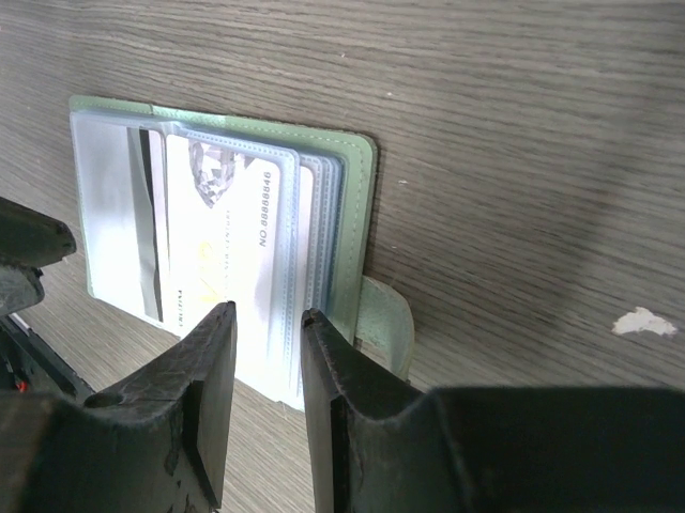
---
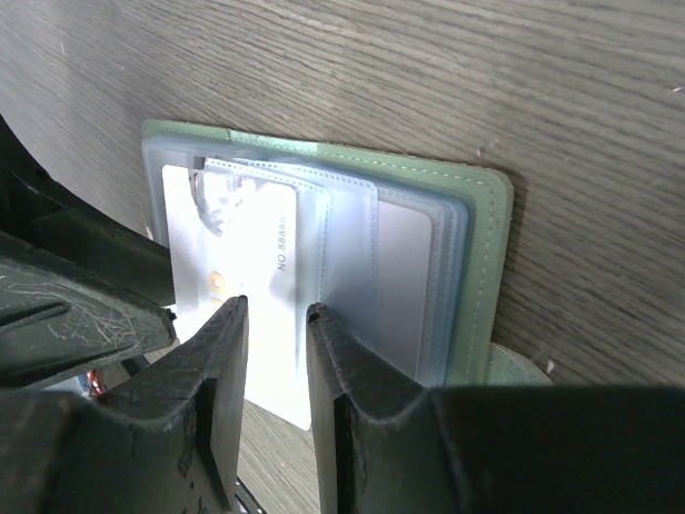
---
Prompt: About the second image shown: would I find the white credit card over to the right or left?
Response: left

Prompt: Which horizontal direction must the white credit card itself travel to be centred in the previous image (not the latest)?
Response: right

